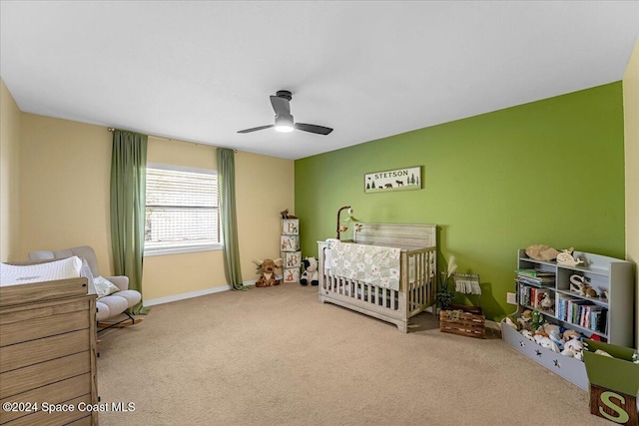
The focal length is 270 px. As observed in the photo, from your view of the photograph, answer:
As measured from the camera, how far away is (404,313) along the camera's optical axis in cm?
300

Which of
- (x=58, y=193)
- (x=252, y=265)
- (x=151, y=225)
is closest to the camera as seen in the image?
(x=58, y=193)

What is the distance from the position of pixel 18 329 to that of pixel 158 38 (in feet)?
5.88

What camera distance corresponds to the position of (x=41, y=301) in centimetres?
135

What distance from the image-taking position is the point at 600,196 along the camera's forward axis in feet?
8.06

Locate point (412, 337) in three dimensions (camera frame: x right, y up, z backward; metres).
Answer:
(0.98, -1.31, -2.86)

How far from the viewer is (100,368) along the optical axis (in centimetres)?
229

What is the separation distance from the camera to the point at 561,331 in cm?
249

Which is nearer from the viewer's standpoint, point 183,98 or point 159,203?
point 183,98

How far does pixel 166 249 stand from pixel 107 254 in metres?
0.70

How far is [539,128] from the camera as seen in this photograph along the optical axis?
109 inches

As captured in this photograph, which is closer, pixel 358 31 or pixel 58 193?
pixel 358 31

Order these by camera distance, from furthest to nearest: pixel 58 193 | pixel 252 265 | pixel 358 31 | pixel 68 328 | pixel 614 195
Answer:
pixel 252 265
pixel 58 193
pixel 614 195
pixel 358 31
pixel 68 328

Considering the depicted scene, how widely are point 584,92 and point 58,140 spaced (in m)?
5.65

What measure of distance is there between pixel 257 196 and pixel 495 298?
3984 mm

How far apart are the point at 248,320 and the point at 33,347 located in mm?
2170

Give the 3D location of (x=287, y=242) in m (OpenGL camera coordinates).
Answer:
(-0.62, -0.57, -5.23)

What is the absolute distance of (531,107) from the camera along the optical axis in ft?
9.29

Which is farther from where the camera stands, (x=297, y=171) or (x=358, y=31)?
(x=297, y=171)

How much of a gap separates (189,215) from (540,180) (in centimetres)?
466

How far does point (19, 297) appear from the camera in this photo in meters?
1.30

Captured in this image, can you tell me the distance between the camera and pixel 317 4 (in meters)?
1.48

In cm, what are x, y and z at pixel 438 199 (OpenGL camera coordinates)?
(156, 18, -356)
